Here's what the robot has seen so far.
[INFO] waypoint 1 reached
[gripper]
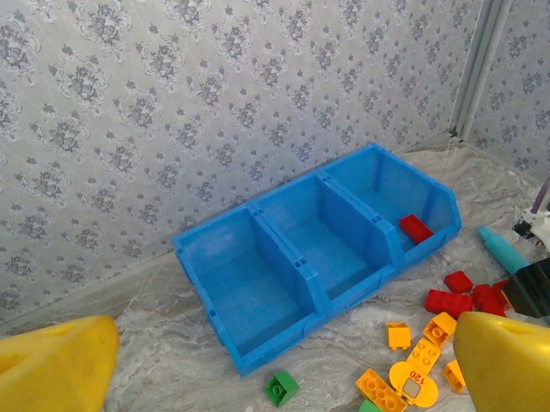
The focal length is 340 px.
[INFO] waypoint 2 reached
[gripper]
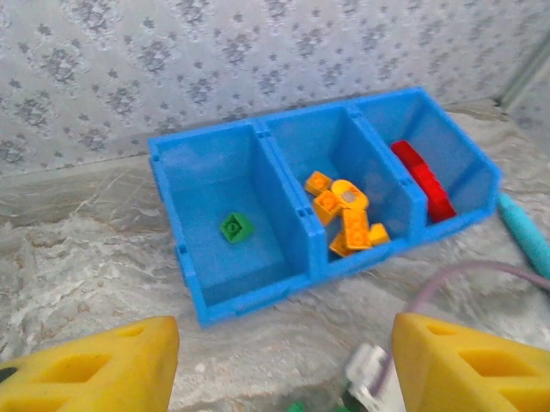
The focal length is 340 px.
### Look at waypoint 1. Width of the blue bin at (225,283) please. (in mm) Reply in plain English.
The blue bin at (225,283): about 249 mm.

